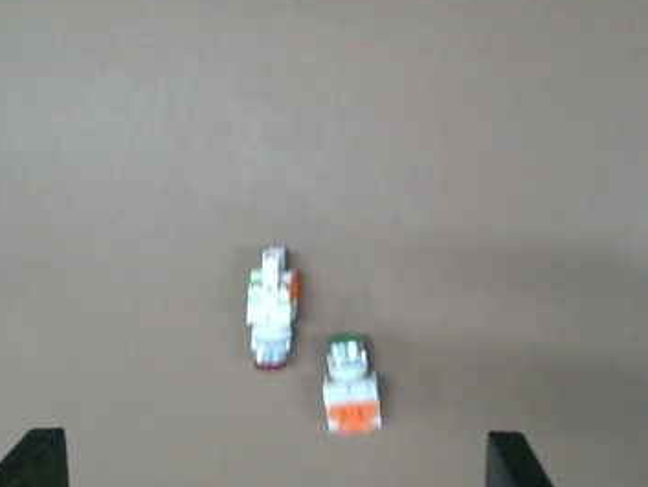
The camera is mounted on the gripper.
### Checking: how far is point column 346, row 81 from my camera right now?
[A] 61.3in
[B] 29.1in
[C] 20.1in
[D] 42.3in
C

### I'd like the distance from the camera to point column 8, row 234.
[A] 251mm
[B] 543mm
B

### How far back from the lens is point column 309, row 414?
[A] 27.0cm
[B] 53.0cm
B

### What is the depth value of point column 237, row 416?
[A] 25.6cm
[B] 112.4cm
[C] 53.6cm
C

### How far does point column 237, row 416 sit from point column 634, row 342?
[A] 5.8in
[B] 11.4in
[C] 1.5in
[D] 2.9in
B

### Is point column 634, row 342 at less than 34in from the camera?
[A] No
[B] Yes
B

